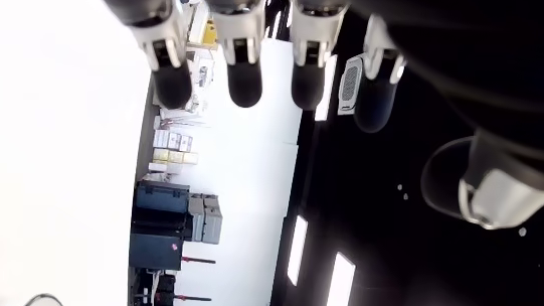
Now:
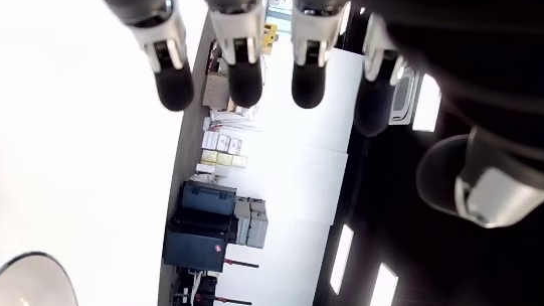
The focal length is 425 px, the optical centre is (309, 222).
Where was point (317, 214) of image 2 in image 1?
[270, 207]
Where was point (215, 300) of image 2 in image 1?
[175, 298]
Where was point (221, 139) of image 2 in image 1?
[172, 137]
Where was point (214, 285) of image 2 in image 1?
[173, 283]
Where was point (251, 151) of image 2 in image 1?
[202, 147]
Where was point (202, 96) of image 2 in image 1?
[152, 95]
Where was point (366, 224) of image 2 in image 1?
[320, 214]
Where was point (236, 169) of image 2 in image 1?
[188, 166]
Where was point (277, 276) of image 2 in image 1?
[234, 270]
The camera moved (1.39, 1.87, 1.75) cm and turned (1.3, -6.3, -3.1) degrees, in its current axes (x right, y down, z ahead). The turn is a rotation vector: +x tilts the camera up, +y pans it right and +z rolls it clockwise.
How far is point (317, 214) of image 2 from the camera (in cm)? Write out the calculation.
Match in image 1: (270, 207)
Lens distortion: small
With the camera's turn undone = (270, 207) rotated by (-1.3, 6.3, 3.1) degrees = (317, 216)
Disparity in y = 216 - 214 = 2 px, too small to triangulate
Estimated depth ≈ 812.4 cm
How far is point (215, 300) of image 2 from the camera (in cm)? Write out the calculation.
Match in image 1: (175, 298)
Lens distortion: too large to triangulate
Estimated depth ≈ 820.6 cm
